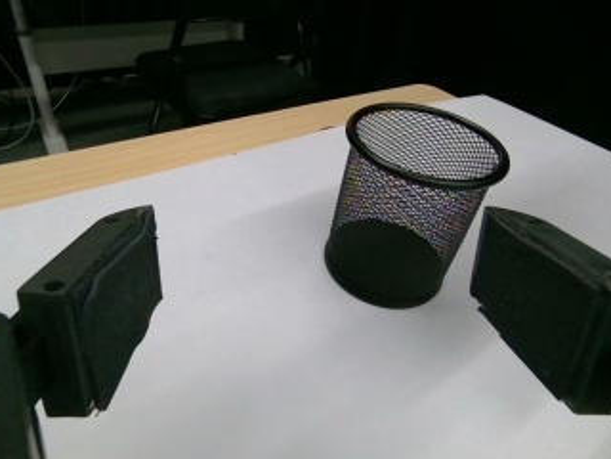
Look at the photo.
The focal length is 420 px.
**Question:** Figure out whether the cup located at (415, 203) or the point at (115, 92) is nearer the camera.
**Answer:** The cup located at (415, 203)

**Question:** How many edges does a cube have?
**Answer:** A cube has twelve edges.

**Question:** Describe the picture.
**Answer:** A black mesh holder stands on a white surface between two dark gripper fingers, with a chair in the dim background.

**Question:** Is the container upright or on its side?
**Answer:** Upright

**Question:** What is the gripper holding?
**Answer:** Nothing

